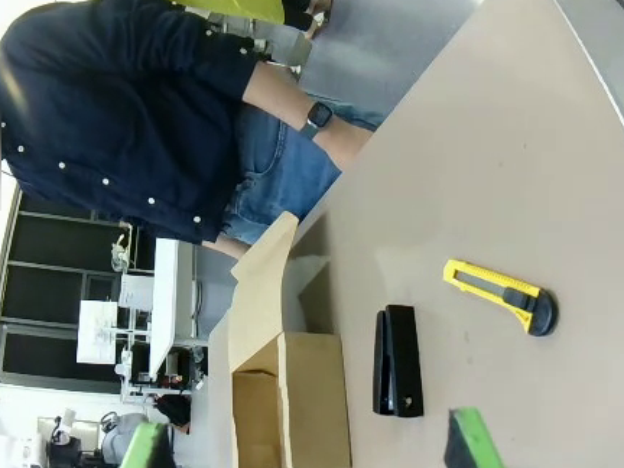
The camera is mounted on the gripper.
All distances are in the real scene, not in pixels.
> How far from the point at column 452, row 298 is the point at column 59, row 272?
Roughly 21.7 ft.
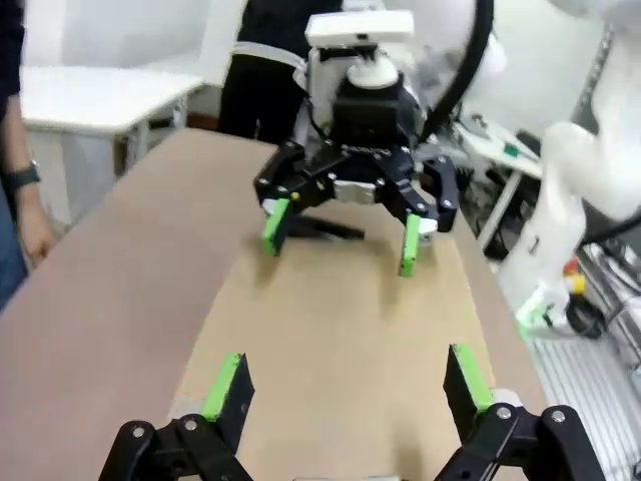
> How far from the point at column 473, row 167 is the point at column 110, row 70?
Roughly 5.1 ft.
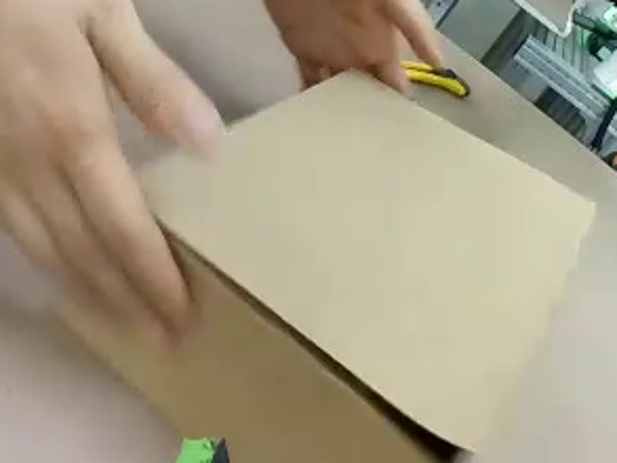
> How far from the point at column 439, row 198 is the point at column 180, row 17?
Roughly 1.1 ft.
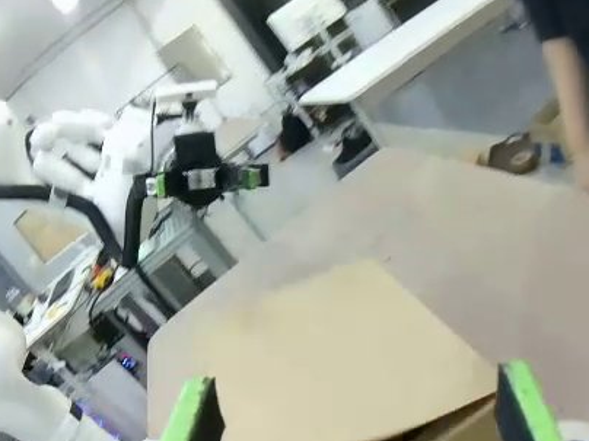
> How far from the point at column 433, row 373 is the point at column 112, row 296?
Roughly 6.4 ft.
